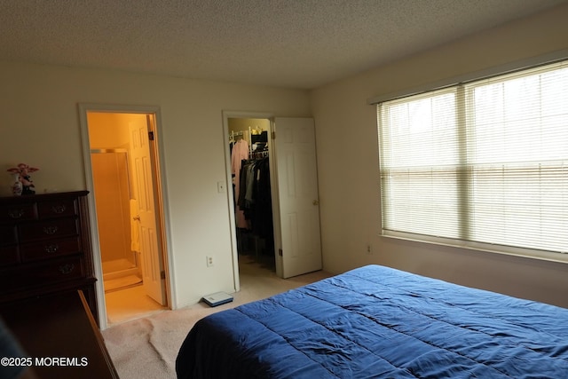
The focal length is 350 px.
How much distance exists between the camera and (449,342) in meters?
1.49

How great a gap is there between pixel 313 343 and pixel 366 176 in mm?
2525

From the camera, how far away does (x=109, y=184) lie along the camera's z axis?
4.84m

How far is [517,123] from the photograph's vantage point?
2594 mm

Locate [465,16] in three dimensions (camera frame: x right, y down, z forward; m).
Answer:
(1.27, -1.21, 2.43)

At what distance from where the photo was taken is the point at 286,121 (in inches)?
165

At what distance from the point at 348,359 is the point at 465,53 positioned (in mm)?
2607

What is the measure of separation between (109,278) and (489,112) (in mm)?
4737

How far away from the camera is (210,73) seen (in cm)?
345

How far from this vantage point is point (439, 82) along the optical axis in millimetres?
3018

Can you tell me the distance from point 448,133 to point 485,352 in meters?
2.09

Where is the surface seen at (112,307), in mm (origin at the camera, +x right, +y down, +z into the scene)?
(-1794, 1233, 3637)

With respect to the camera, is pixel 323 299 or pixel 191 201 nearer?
pixel 323 299

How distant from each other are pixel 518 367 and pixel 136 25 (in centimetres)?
268

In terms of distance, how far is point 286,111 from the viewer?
4.30 meters

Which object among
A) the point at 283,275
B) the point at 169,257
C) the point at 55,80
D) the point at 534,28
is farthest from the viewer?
the point at 283,275

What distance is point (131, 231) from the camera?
179 inches

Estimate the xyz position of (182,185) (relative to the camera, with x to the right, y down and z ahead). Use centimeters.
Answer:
(-104, -4, 355)

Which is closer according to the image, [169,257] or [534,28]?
[534,28]

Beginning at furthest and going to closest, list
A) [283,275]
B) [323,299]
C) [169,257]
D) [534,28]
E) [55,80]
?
[283,275] → [169,257] → [55,80] → [534,28] → [323,299]

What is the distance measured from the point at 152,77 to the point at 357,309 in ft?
9.30

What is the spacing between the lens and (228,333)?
5.57 ft

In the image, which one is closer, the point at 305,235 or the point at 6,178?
the point at 6,178
